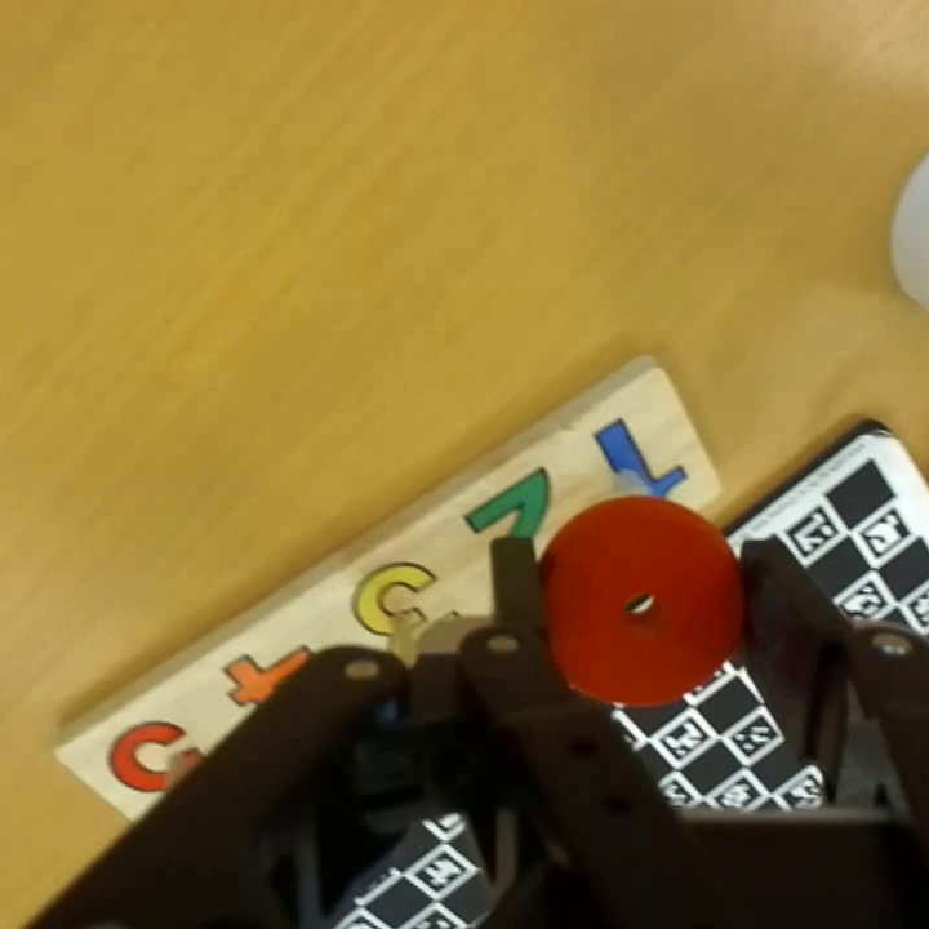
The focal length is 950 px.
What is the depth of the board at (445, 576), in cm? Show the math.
True size ≈ 21.5 cm
Edge pixels: (103, 796), (689, 420)
Size in pixels = √((689 − 103)² + (796 − 420)²) = 696 px
Depth = focal length × true size / size in pixels = 950 × 21.5 / 696 = 29.3 cm
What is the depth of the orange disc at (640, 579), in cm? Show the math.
True size ≈ 3.7 cm
Edge pixels: (629, 497), (658, 704)
Size in pixels = √((658 − 629)² + (704 − 497)²) = 209 px
Depth = focal length × true size / size in pixels = 950 × 3.7 / 209 = 16.8 cm
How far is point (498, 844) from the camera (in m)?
0.111
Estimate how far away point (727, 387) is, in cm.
29.9
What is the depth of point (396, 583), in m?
0.287
